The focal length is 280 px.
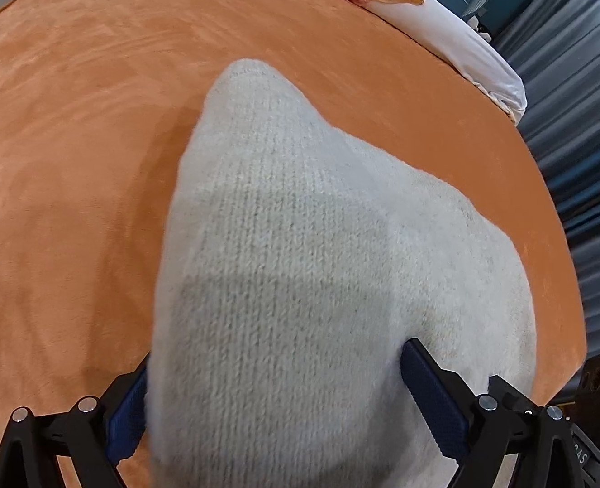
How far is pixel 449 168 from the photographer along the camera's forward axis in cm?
29.5

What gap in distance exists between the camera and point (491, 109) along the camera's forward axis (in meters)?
0.698

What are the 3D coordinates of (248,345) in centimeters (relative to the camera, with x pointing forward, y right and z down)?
(7.3, -1.4, 2.8)

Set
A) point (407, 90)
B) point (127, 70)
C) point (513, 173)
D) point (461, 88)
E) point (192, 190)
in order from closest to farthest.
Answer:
1. point (192, 190)
2. point (127, 70)
3. point (407, 90)
4. point (513, 173)
5. point (461, 88)

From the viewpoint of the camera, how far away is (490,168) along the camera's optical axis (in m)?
0.393

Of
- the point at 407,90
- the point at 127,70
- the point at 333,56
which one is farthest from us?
the point at 407,90

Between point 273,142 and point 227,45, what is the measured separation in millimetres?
215

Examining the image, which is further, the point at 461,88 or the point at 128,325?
the point at 461,88

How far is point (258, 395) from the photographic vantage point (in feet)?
0.225

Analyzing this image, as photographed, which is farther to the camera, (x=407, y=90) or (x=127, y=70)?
(x=407, y=90)

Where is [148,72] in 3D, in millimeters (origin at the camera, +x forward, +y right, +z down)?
(173, -120, -143)

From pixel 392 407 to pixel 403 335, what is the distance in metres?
0.030

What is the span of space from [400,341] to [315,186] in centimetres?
7.0

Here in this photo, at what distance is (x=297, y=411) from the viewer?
71 mm

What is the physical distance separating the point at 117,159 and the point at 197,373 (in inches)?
5.36

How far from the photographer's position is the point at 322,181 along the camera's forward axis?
10.3 centimetres

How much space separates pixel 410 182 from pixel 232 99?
4.65 inches

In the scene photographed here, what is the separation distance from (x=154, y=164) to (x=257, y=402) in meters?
0.140

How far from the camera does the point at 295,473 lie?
0.064m

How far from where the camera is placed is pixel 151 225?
13.0 cm

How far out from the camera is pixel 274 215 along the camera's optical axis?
0.089m

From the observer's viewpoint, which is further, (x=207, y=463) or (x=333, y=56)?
(x=333, y=56)

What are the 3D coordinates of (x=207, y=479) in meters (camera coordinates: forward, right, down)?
(0.055, -0.026, 0.066)
